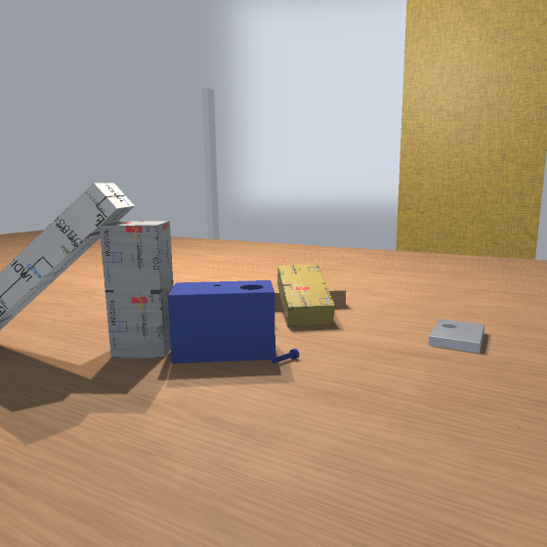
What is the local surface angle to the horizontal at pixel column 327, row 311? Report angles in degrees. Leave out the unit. 72
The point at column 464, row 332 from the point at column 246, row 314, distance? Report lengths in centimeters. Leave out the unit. 23
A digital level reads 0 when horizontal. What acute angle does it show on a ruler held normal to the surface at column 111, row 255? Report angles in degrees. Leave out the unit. 0
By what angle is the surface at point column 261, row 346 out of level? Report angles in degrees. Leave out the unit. 90
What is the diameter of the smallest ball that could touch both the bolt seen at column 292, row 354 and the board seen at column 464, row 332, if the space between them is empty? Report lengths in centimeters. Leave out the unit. 14
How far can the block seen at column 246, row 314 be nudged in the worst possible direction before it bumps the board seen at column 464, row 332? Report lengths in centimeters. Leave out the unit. 16
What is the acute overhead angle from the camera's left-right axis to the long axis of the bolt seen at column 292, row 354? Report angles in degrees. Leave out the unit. 40
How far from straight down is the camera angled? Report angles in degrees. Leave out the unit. 79
